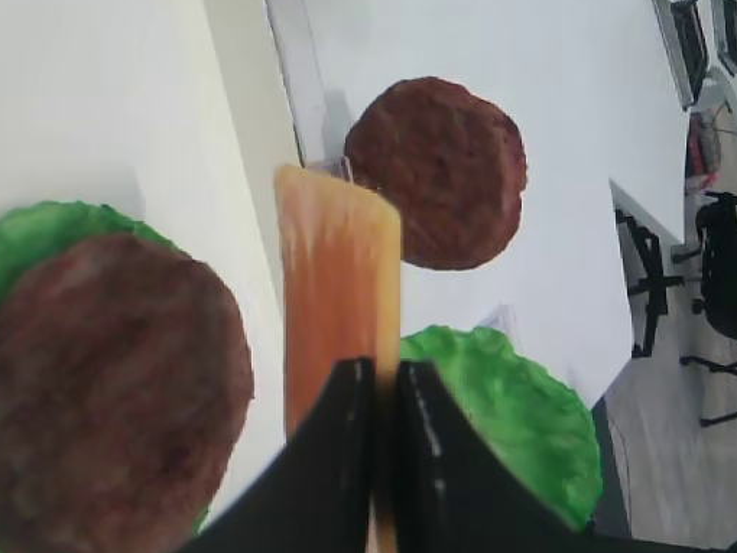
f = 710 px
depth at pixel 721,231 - 265.4 centimetres
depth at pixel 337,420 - 9.6 centimetres
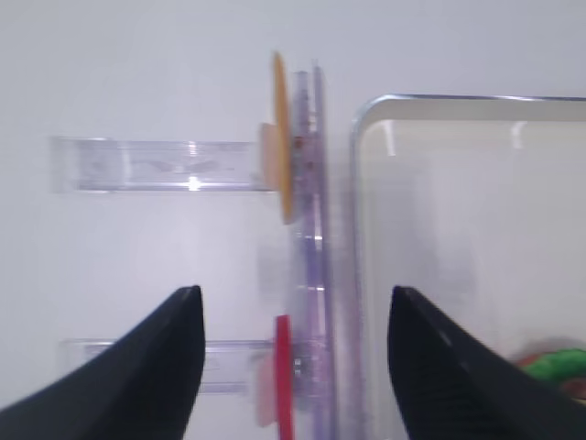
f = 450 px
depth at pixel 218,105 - 32.2 centimetres
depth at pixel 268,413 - 31.2 centimetres
